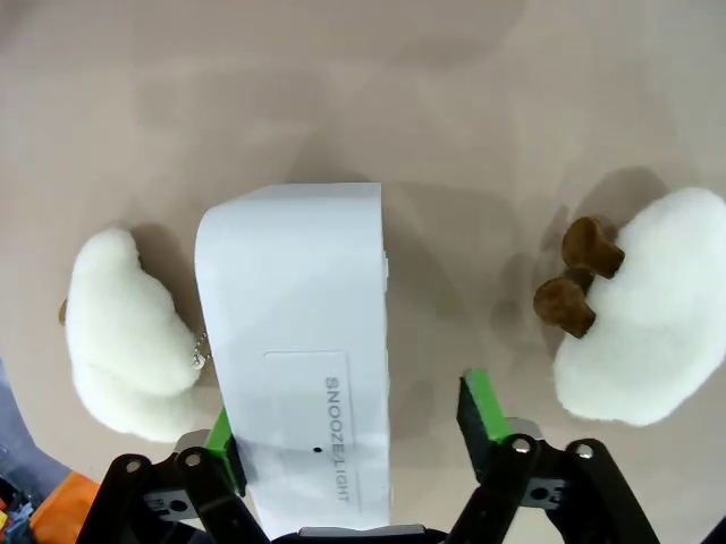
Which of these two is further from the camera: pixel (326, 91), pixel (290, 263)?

pixel (326, 91)

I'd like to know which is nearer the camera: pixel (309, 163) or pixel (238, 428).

pixel (238, 428)

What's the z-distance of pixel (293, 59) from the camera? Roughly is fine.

about 6 in

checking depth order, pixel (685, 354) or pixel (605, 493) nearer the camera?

pixel (605, 493)

